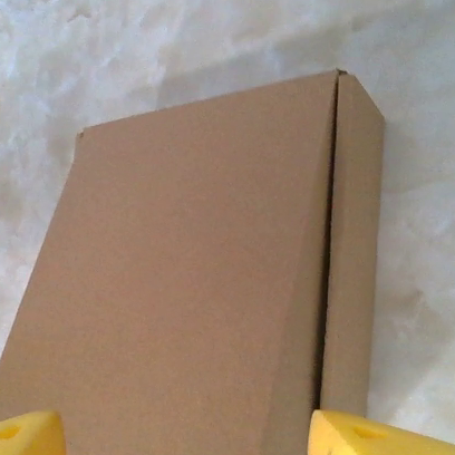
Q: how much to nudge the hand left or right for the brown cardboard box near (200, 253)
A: For the brown cardboard box: 0.6 centimetres right.
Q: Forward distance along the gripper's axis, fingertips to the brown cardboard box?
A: About 8.0 centimetres.
